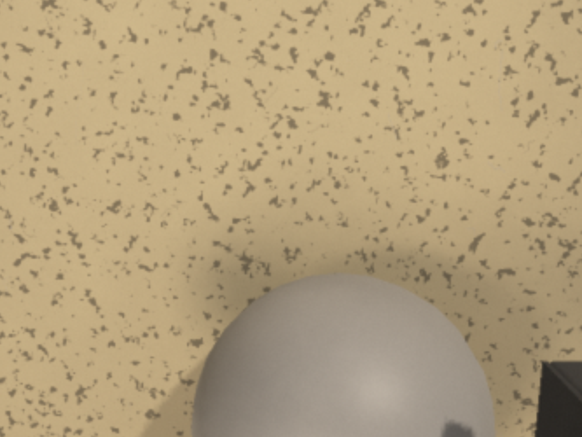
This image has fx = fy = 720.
How far back from the lens is the ball at (343,429) in centimeters?
Answer: 12.9 cm.
Report the depth value at point (486,90). Answer in centimeters.
Answer: Somewhere near 17.6 cm.
Looking at this photo, what's the depth of point (56,0) in centimeters?
Answer: Roughly 16.8 cm.
Looking at this photo, what's the depth of point (233,179) in centimeters?
Answer: 18.0 cm.
For this image, determine the depth of point (322,425). Answer in centimeters.
Answer: Depth: 12.9 cm.
Camera-wise, point (474,395) or point (83,280), which is closer?
Answer: Point (474,395) is the nearer one.
How far does point (56,0) sit from the ball at (343,429) in centimeters?
Answer: The distance is about 11.7 cm.
